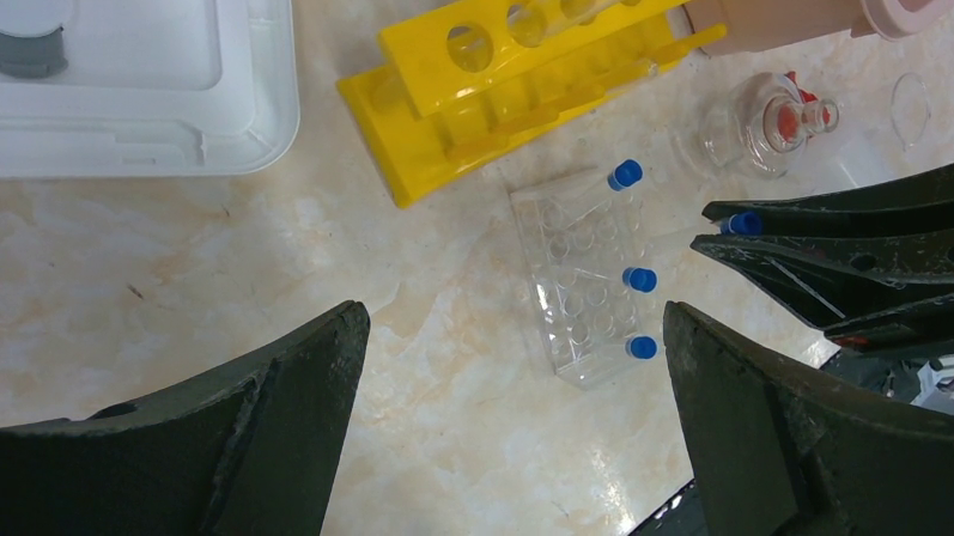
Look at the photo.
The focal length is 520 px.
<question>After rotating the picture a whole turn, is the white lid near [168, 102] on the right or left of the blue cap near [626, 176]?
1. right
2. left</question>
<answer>2. left</answer>
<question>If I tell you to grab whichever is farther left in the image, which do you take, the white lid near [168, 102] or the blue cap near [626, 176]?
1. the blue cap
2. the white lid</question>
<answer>2. the white lid</answer>
